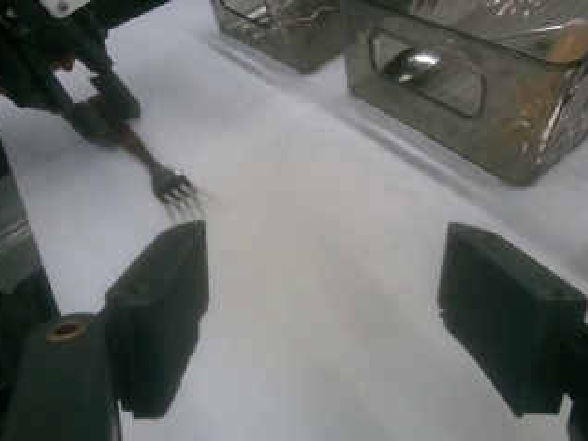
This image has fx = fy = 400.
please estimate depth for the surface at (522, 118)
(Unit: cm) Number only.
19.4

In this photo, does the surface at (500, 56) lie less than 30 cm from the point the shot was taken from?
Yes.

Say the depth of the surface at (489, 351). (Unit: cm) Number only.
8.3

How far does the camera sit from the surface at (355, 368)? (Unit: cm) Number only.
18.1

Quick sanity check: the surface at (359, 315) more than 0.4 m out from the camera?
No.

